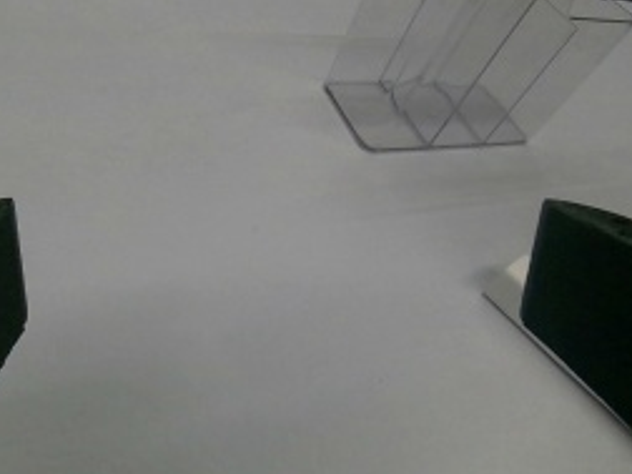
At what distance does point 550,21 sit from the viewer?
26.7 centimetres

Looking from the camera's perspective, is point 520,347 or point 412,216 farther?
point 412,216

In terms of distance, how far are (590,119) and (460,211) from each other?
0.591ft

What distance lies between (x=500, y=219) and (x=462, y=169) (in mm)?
36

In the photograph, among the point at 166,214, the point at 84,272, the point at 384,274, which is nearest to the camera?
the point at 84,272

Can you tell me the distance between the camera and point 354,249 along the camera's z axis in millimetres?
254

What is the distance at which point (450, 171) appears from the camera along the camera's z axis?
0.316 meters

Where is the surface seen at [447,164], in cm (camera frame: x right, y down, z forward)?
(7.3, -4.1, 32.0)

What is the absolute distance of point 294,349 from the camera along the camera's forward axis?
21.1 centimetres

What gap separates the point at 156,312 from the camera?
19.9 centimetres

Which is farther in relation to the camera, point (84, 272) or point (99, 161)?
point (99, 161)

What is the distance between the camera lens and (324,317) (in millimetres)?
226

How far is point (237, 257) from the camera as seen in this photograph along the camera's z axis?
0.227 m

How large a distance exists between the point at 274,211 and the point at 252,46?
0.433ft

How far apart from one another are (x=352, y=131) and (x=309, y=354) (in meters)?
0.143

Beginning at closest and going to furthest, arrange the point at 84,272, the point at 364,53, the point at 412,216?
the point at 84,272, the point at 412,216, the point at 364,53

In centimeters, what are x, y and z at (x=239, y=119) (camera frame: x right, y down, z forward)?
(-4.1, -6.2, 28.2)

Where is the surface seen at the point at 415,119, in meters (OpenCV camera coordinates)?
(0.054, -0.066, 0.313)

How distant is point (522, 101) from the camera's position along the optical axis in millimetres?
317

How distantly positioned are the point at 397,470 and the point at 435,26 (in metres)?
0.203

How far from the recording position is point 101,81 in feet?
0.863

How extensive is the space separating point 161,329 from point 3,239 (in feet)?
0.397

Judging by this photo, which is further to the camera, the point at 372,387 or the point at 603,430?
the point at 603,430
